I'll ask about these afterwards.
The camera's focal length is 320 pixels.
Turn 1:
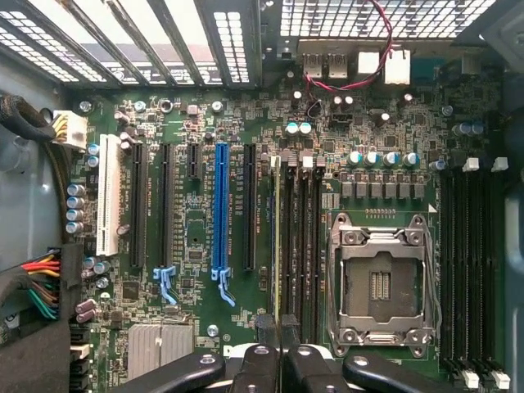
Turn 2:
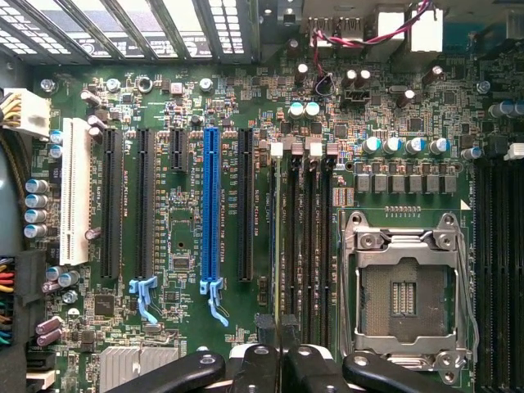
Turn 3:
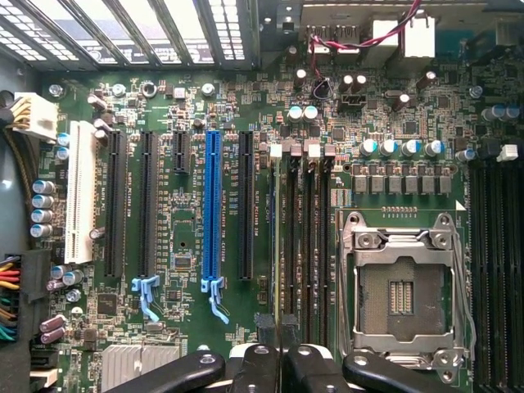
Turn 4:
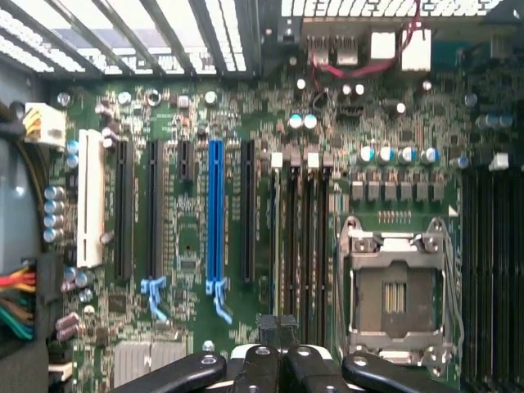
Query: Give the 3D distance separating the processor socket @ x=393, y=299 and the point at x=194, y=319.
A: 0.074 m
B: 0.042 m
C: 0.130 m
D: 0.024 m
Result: C
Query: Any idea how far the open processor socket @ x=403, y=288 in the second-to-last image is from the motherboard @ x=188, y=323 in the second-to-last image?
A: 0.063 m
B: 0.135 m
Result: B
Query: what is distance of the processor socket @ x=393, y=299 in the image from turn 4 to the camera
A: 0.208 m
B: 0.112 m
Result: A
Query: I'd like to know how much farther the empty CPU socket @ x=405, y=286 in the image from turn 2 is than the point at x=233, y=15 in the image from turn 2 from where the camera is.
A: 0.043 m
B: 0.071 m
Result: A
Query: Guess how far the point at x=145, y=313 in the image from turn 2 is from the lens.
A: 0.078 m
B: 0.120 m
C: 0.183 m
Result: C
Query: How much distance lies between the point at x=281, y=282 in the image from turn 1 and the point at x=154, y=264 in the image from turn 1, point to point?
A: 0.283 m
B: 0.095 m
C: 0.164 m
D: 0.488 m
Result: B
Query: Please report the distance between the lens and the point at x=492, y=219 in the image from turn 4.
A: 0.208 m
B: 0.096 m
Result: A
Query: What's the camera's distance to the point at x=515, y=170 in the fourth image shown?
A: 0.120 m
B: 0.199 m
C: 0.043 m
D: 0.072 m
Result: B
